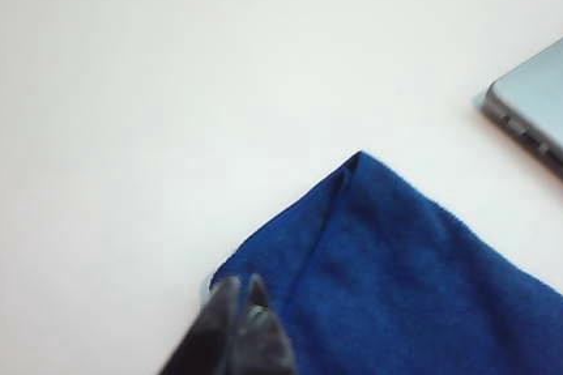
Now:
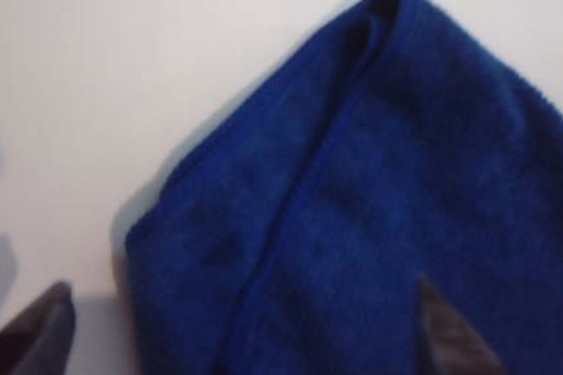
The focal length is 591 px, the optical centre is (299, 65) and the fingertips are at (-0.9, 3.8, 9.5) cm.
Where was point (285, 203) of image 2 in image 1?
[300, 274]
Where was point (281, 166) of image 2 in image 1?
[297, 254]
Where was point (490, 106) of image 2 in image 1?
[420, 220]
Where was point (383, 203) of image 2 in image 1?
[359, 275]
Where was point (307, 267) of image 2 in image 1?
[314, 307]
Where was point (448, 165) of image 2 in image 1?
[398, 255]
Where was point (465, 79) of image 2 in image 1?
[403, 202]
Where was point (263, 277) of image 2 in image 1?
[289, 311]
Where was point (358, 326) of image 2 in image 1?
[345, 341]
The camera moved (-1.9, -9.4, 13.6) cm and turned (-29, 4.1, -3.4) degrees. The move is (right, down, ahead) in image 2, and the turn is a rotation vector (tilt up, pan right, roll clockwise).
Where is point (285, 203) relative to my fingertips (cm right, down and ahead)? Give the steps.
Same point in image 1: (300, 274)
Lens distortion: small
Corrected for the turn = (300, 274) rotated by (29, -4.1, 3.4) degrees = (255, -36)
Parallax in y = -36 - 203 = -239 px
Pixels from centre = -36 - 65 = -101 px
Depth = (focal length · move down - pixels from centre · move ahead) / parallax = (591 · (-9.4) - (-101) · 13.6) / (-239) = (-5555.4 - (-1373.6)) / (-239) = -4181.8 / (-239) = 17.5 cm
Right of the camera = (x - centre x) · depth / focal length = (285 - 299) · 17.5 / 591 = -0.4 cm
Down from the camera = (y - centre y) · depth / focal length = (203 - 65) · 17.5 / 591 = 4.1 cm
Offset = (right, down, depth) - fingertips = (-0.4, 4.1, 17.5) - (-0.9, 3.8, 9.5) = (0.5, 0.3, 8.0) cm
If I closed now, would that point be between the fingertips? no
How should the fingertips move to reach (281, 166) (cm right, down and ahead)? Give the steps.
Same point in image 1: (297, 254)
Lens distortion: small
Corrected for the turn = (297, 254) rotated by (29, -4.1, 3.4) degrees = (252, -54)
Parallax in y = -54 - 166 = -220 px
Pixels from centre = -54 - 65 = -119 px
Depth = (focal length · move down - pixels from centre · move ahead) / parallax = (591 · (-9.4) - (-119) · 13.6) / (-220) = (-5555.4 - (-1618.4)) / (-220) = -3937 / (-220) = 17.9 cm
Right of the camera = (x - centre x) · depth / focal length = (281 - 299) · 17.9 / 591 = -0.5 cm
Down from the camera = (y - centre y) · depth / focal length = (166 - 65) · 17.9 / 591 = 3.1 cm
Offset = (right, down, depth) - fingertips = (-0.5, 3.1, 17.9) - (-0.9, 3.8, 9.5) = (0.4, -0.7, 8.4) cm
If I closed now, would that point be between the fingertips? no
